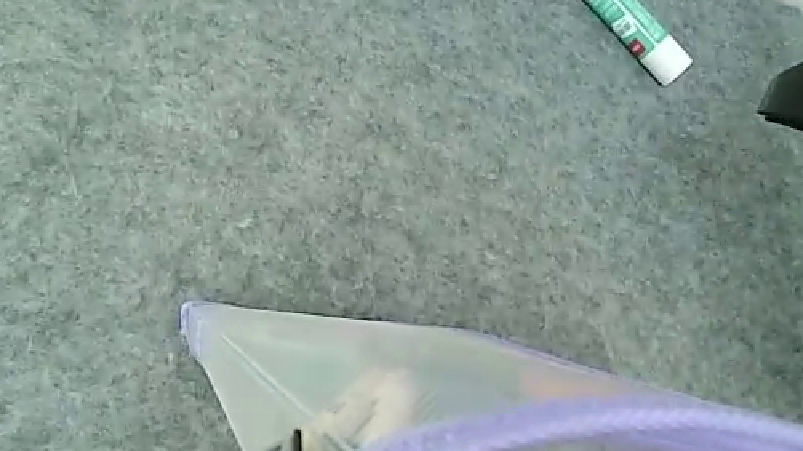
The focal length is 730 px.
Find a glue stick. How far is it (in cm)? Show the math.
Pixel: (632, 21)
Edge pixels: (616, 36), (645, 9)
Apparent size = √((645 - 616)² + (36 - 9)²) = 40 px
Physical size ≈ 1.9 cm
Distance = focal length · physical size / apparent size = 730 · 1.9 / 40 = 34.7 cm
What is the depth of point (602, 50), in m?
0.347
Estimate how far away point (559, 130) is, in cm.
33.3
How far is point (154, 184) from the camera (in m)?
0.265
